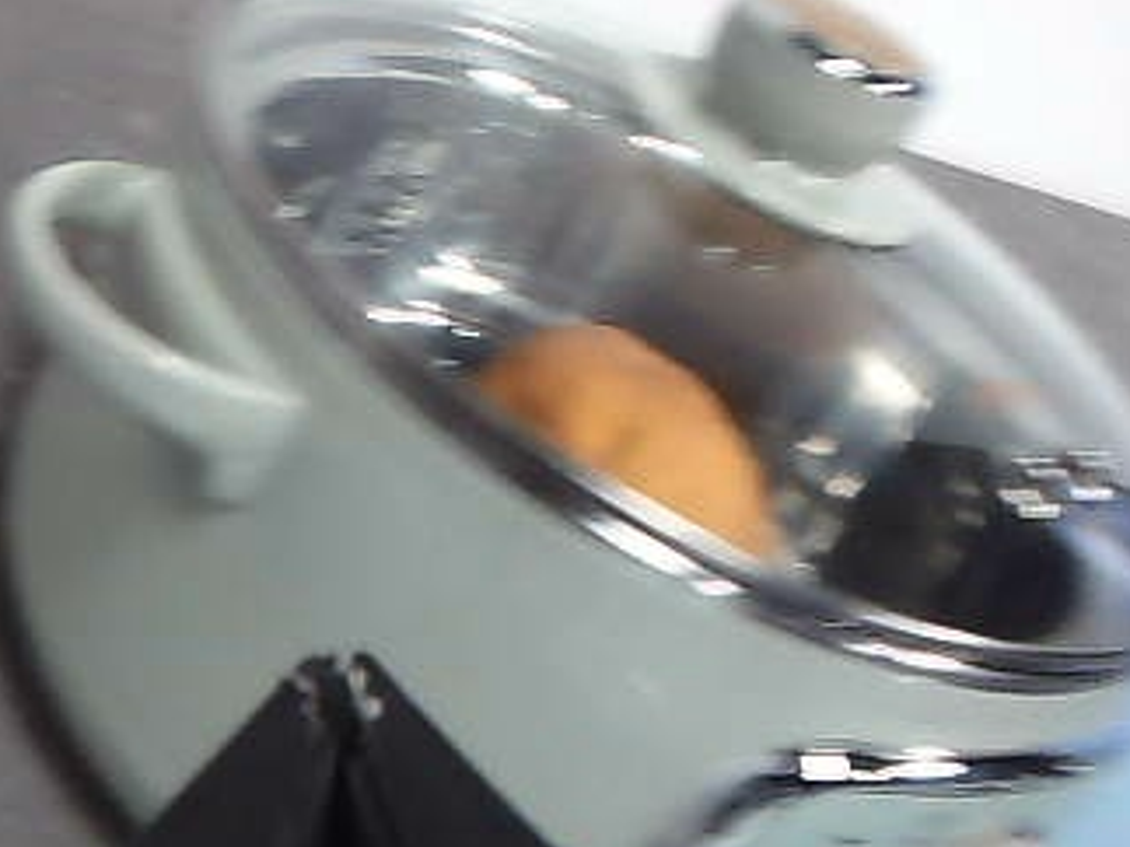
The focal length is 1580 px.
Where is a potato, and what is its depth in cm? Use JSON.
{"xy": [627, 432], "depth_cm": 35.2}
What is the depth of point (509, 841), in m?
0.096
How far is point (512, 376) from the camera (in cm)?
38.1
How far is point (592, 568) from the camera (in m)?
0.247
